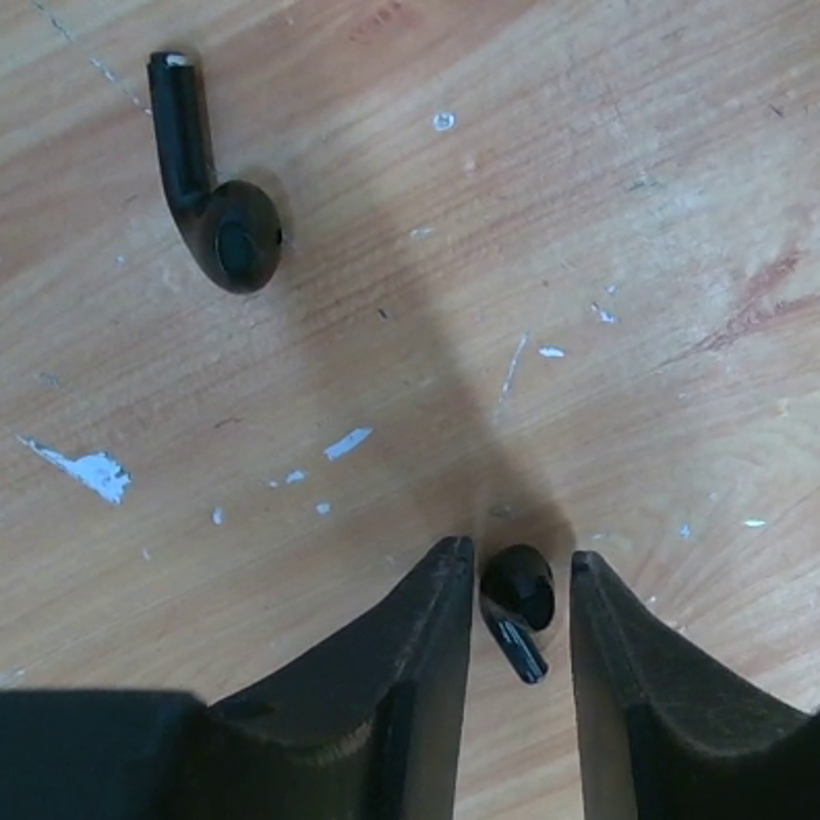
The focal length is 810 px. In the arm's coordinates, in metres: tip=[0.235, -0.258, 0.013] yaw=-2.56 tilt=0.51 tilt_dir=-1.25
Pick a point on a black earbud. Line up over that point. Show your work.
Black earbud: at (230, 228)
Where the gripper would land: (514, 563)
Error right in the image ≈ -0.041 m
Error up in the image ≈ 0.061 m
Image right, in the arm's axes = (cos(yaw), sin(yaw)) = (cos(-2.56), sin(-2.56)) = (-0.836, -0.549)
Image up, in the arm's axes = (-sin(yaw), cos(yaw)) = (0.549, -0.836)
Move = error right · image right + error up · image up = -0.041 · (-0.836, -0.549) + 0.061 · (0.549, -0.836) = (0.068, -0.028) m
Target = tip + move = (0.235, -0.258) + (0.068, -0.028) = (0.303, -0.286) m
Distance to move = √(0.068² + (-0.028)²) = 0.074 m
Lined up before the move (within 0.02 m)? 0.074 ≥ 0.02, so no
